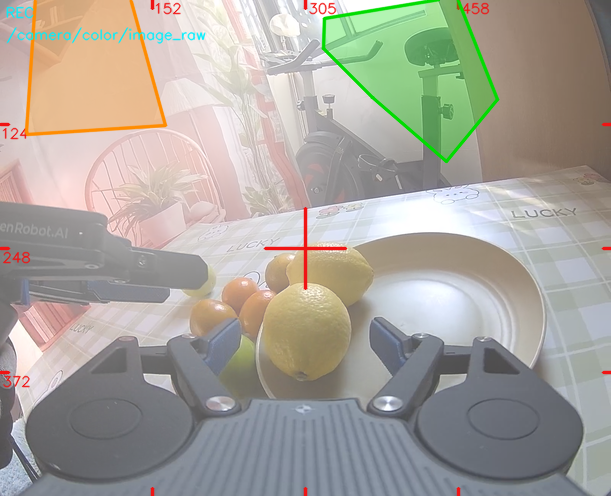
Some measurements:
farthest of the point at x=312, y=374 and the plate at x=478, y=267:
the plate at x=478, y=267
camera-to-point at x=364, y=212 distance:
40.7 cm
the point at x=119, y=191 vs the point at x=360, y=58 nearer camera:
the point at x=119, y=191
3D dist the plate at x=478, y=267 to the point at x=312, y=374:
14.9 cm
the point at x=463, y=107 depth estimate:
93.7 cm
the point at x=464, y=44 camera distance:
35.5 cm
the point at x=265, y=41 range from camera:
142.5 cm
